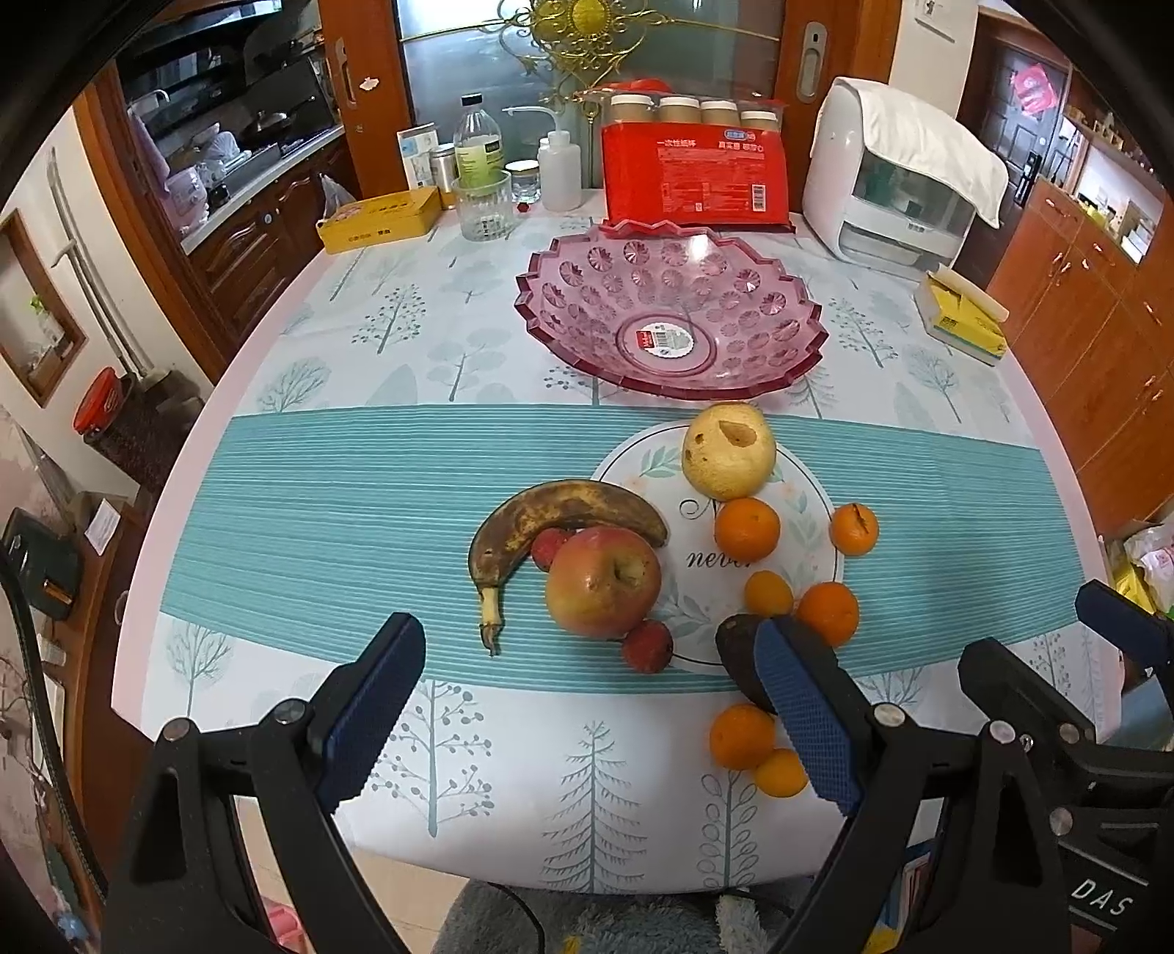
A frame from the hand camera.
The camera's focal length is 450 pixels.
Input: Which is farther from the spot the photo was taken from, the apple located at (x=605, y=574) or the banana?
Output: The banana.
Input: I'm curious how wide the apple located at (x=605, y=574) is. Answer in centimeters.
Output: Roughly 6.2 cm.
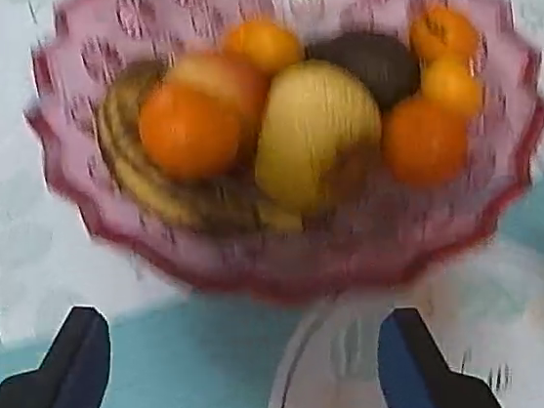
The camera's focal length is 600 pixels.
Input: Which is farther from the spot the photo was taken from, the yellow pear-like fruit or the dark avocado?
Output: The dark avocado.
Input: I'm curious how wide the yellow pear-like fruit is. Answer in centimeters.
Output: Roughly 5.9 cm.
